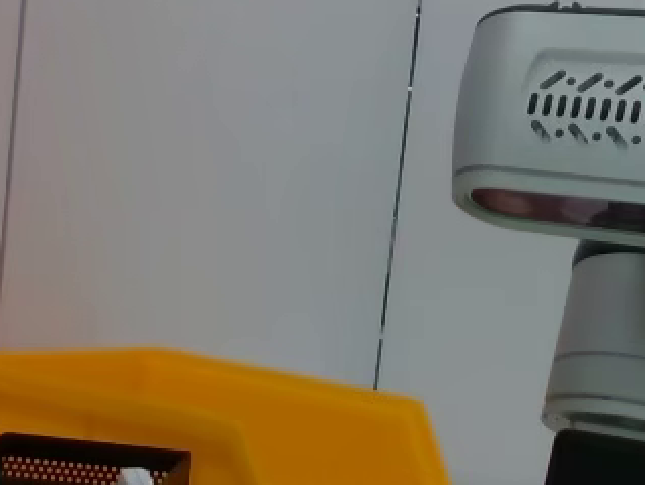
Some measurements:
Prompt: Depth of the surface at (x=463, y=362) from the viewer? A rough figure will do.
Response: around 95 centimetres

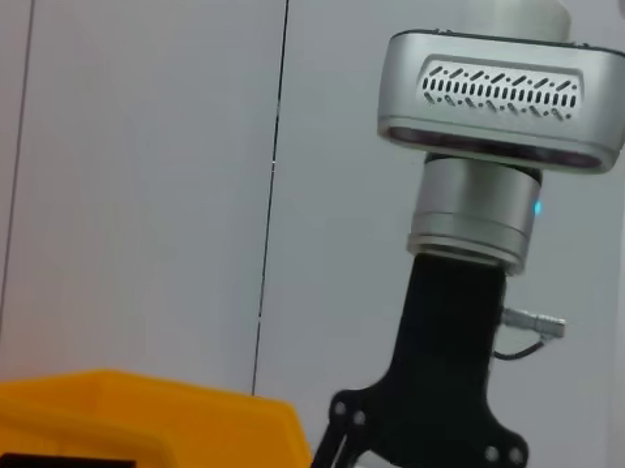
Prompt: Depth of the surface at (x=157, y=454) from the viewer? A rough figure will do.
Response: around 46 centimetres

